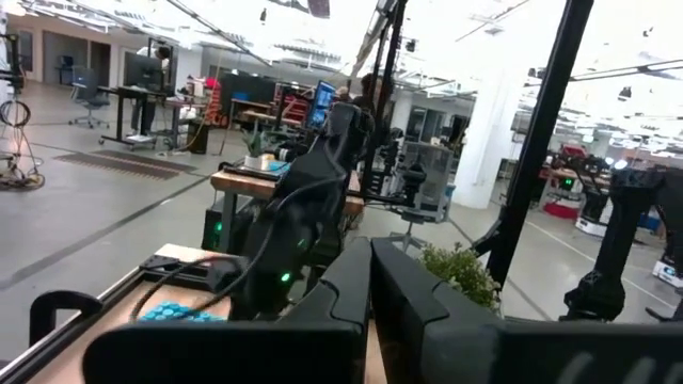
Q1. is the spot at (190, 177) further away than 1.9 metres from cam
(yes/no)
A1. yes

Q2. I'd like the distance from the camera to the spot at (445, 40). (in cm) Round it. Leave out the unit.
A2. 492

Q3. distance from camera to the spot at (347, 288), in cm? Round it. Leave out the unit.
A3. 7

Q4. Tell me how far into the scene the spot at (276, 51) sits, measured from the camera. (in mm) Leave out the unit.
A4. 5162

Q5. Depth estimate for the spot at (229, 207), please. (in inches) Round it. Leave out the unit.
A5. 75

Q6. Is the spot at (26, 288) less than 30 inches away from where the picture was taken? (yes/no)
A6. no

